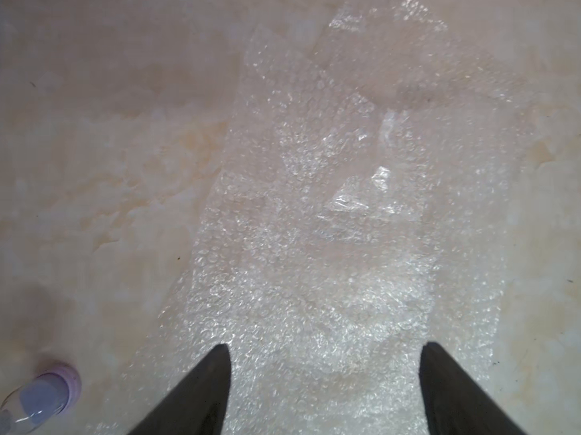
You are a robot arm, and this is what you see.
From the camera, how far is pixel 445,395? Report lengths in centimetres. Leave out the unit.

7.4

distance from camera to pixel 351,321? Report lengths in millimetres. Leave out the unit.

282

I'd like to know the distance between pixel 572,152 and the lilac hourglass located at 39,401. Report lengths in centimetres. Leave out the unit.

59.3

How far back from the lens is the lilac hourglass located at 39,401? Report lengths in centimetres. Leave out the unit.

28.1

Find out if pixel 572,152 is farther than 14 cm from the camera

Yes

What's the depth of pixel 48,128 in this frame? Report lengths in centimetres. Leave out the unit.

32.2

